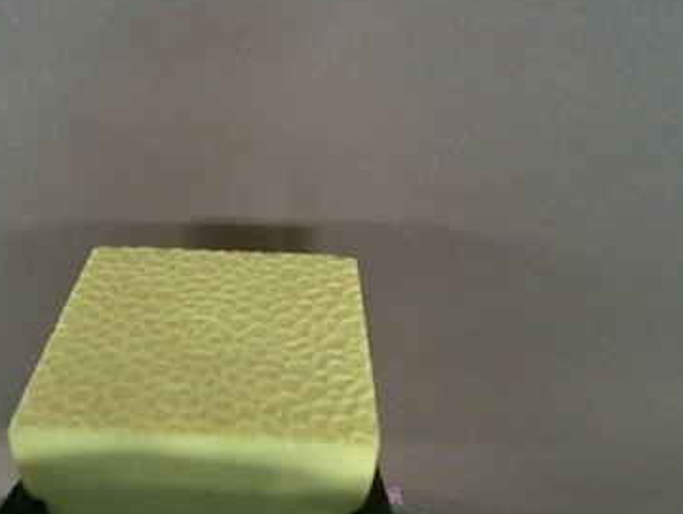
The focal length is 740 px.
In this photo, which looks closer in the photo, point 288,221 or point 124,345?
point 124,345

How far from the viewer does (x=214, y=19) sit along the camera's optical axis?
0.522 ft

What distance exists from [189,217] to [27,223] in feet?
0.140

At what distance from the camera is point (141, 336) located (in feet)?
0.441

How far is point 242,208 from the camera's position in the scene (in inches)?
7.22

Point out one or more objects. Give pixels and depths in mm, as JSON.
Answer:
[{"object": "yellow block", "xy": [202, 408], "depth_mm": 119}]

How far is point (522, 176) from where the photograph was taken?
0.183 meters

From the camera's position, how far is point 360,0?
159mm

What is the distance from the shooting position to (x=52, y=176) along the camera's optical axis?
0.580ft

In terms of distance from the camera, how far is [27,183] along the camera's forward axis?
0.582 ft

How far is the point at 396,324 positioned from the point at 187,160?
0.072 m

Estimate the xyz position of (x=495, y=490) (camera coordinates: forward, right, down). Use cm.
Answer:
(23.7, 4.6, 7.1)

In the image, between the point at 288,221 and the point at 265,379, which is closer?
the point at 265,379

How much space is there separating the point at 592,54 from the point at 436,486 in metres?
0.136

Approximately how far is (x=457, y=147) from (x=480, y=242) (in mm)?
27

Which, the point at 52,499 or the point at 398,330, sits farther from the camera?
the point at 398,330

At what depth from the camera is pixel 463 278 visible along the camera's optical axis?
0.197 m

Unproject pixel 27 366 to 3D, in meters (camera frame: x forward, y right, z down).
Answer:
(0.206, -0.091, 0.032)
